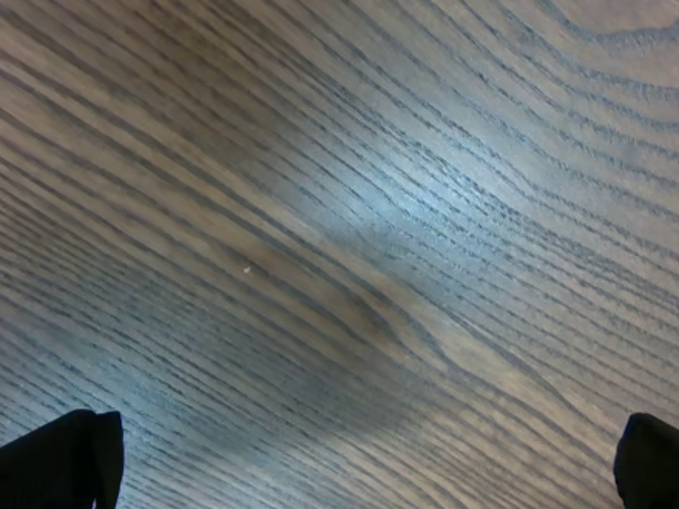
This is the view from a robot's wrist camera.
- From the viewpoint of this shot, is the point at (161, 242) under 400 millimeters away? Write 1 for yes and 0 for no.
- 1
- If I'm looking through this camera, how far away is the point at (167, 498), in mm? Tell me briefly.
- 166 millimeters.
- the depth at the point at (505, 247), in mm? Tell me briefly.
- Around 165 millimeters.
- Please tell me the depth of the point at (449, 188) as seen from the camera. I need it in mm. Answer in a sentence.
- I'd estimate 159 millimeters.
- So how far away from us is the point at (244, 296) in this picture, in mm? Answer in a sentence.
- It's 157 millimeters away.
- I need the actual distance from the point at (244, 296) to the point at (270, 187), not the on-screen one. I need it in mm. Tell me briefly.
- Approximately 35 millimeters.
- How far away from the viewer does the point at (564, 286) sit, in mm? Answer in a sentence.
- It's about 169 millimeters away.
- Need depth of the point at (270, 187) from the camera. I need it in mm. Tell me briefly.
- 153 millimeters from the camera.
